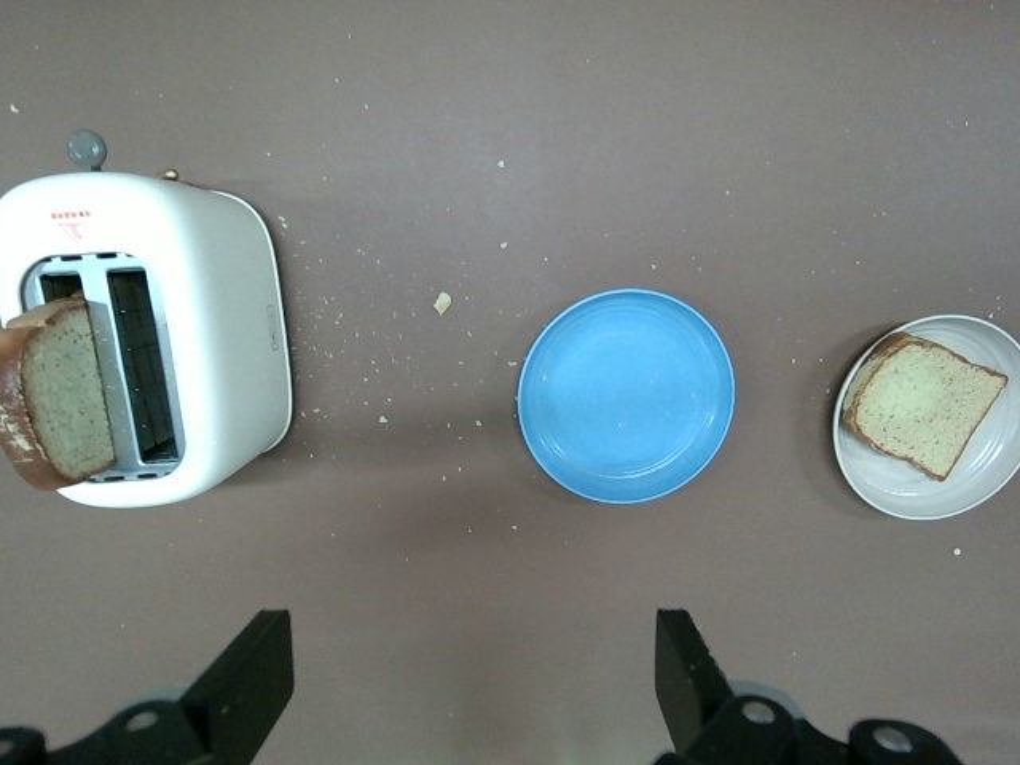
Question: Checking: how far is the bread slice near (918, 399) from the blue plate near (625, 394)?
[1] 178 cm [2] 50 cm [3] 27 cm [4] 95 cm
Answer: [3]

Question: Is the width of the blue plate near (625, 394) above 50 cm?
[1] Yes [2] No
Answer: [2]

